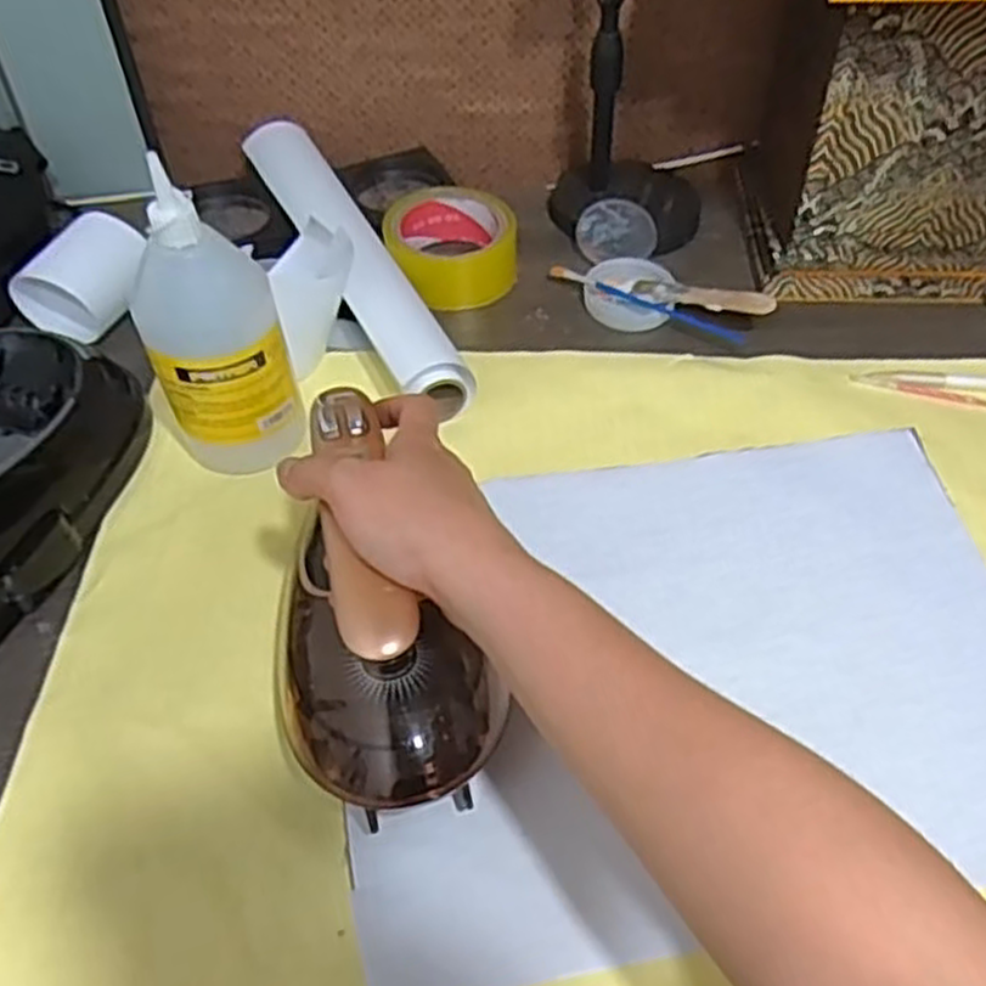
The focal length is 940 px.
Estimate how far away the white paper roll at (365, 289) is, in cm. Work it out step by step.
Edge pixels: (263, 123), (457, 416)
Actual span ≈ 26.4 cm
Apparent span = √((457 − 263)² + (416 − 123)²) = 351 px
Depth = focal length × actual span ÷ apparent span = 940 × 26.4 ÷ 351 = 70.7 cm
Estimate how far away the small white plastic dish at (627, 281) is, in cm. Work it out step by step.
Edge pixels: (584, 282), (676, 282)
Actual span ≈ 7.2 cm
Apparent span = 676 − 584 = 92 px
Depth = focal length × actual span ÷ apparent span = 940 × 7.2 ÷ 92 = 73.6 cm
